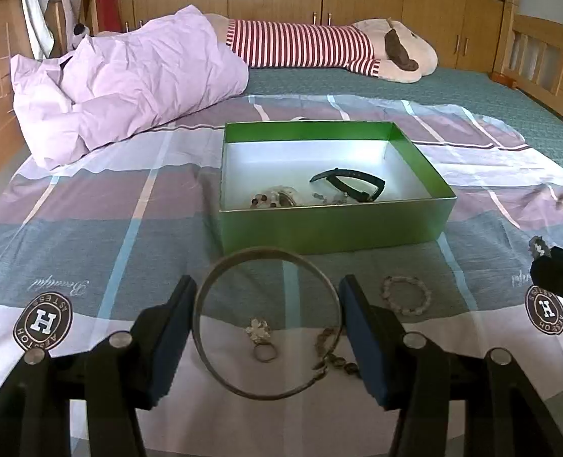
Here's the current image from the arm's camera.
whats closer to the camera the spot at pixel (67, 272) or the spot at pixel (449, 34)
The spot at pixel (67, 272)
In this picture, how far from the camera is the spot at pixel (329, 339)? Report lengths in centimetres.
27.6 cm
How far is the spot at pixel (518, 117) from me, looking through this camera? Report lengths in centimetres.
82.0 cm
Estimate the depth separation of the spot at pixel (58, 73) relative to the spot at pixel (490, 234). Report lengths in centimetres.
9.3 cm
